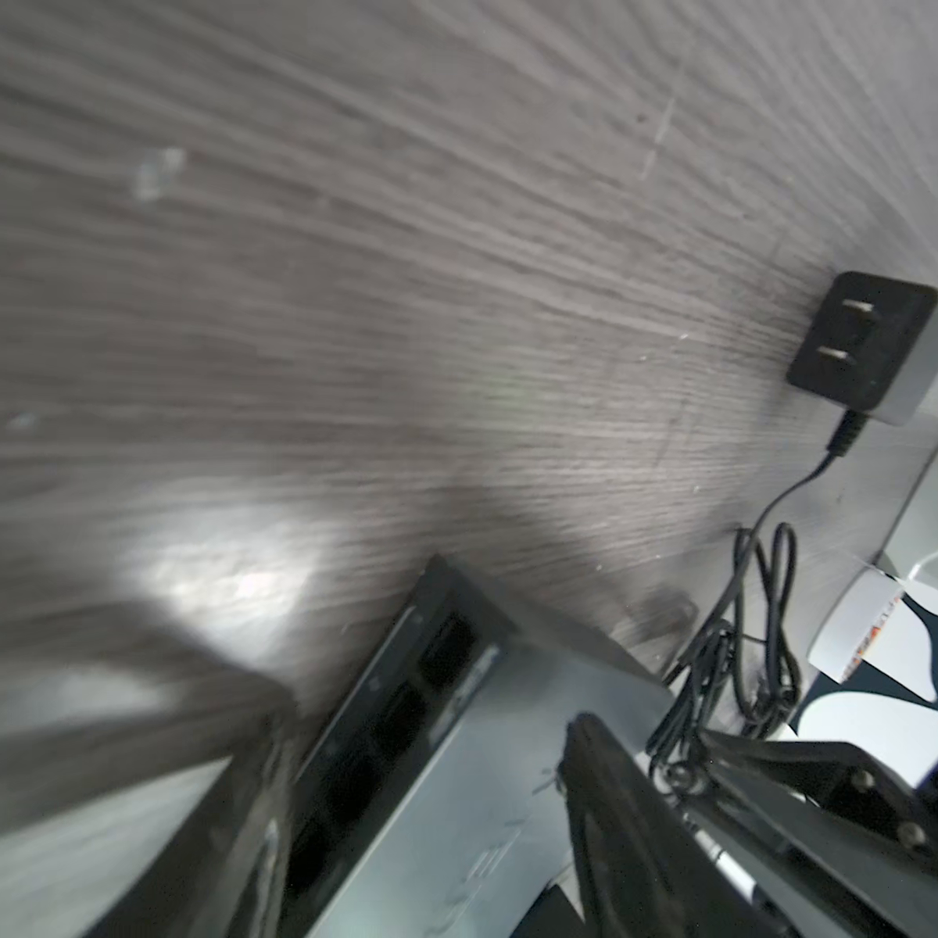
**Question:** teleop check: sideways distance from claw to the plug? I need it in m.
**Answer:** right 0.133

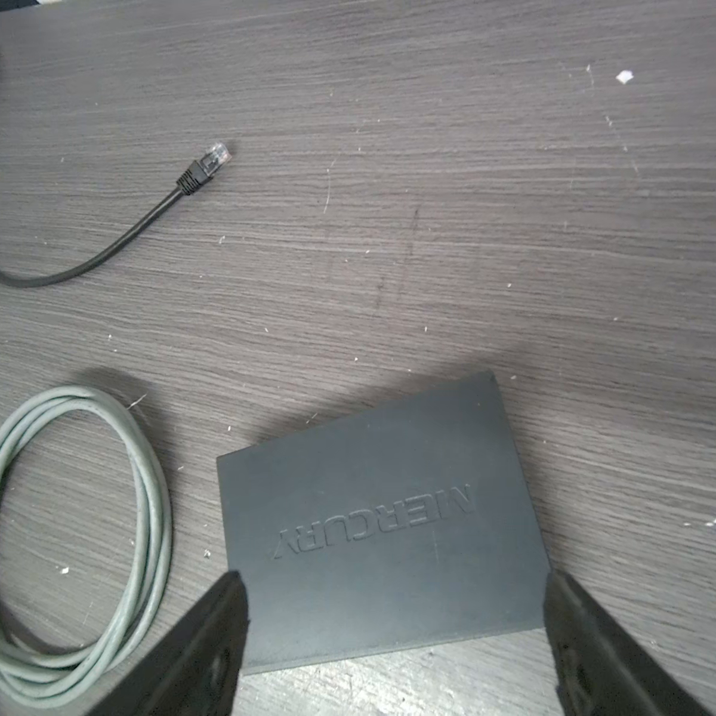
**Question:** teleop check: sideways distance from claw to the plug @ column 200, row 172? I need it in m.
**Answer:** left 0.136

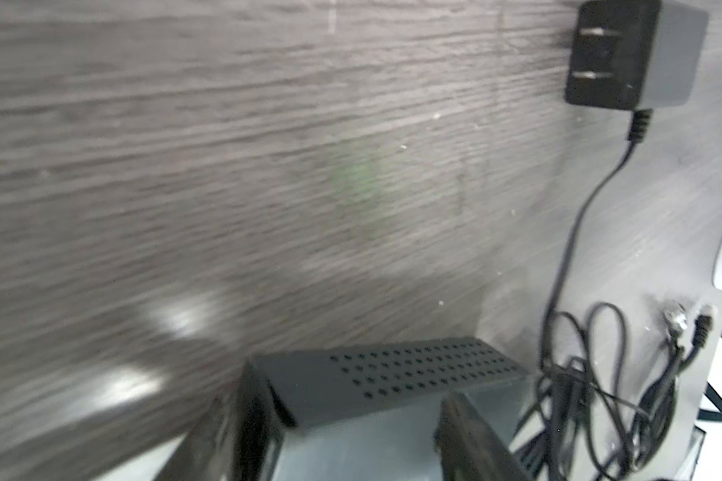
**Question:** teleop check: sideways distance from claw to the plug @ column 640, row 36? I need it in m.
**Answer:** right 0.099

